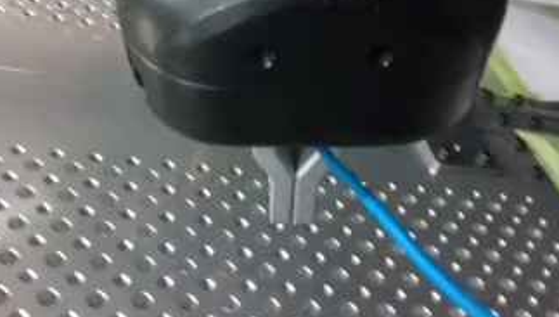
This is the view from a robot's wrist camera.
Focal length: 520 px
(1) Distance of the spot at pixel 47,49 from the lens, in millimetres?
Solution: 350 millimetres.
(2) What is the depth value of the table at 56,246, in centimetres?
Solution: 24.2 centimetres.
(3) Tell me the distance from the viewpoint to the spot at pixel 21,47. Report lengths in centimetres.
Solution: 34.4 centimetres.
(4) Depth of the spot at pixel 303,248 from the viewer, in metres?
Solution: 0.279 metres.
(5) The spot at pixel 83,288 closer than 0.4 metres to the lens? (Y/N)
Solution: Y.
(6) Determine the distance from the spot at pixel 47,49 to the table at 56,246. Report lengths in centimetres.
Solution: 16.5 centimetres.
